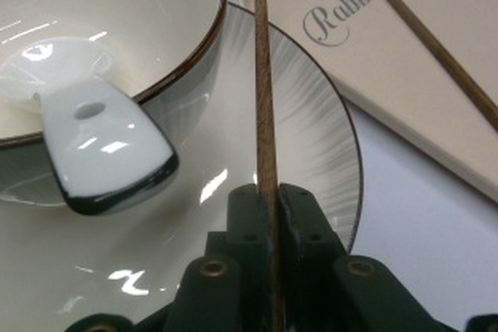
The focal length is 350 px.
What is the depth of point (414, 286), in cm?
14.2
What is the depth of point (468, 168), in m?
0.16
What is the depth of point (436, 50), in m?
0.21
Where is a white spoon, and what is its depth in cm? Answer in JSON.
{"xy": [114, 155], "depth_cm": 5.3}
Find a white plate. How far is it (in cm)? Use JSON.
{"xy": [7, 272], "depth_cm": 12.2}
